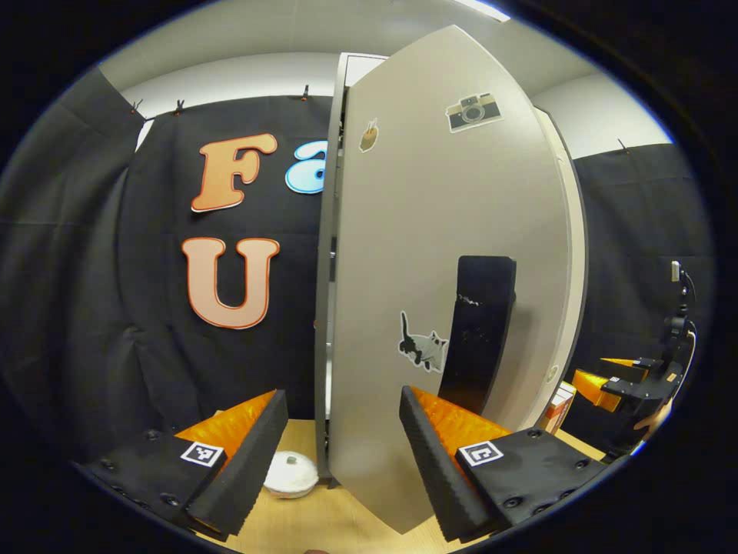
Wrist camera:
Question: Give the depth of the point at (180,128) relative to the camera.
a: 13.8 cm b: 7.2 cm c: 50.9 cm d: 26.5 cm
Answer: c: 50.9 cm

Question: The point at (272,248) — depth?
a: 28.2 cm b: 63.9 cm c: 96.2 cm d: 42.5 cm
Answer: b: 63.9 cm

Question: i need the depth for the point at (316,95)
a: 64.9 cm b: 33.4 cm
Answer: a: 64.9 cm

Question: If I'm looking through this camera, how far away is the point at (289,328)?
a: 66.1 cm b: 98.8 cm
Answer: a: 66.1 cm

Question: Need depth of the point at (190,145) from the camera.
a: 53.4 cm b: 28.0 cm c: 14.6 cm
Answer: a: 53.4 cm

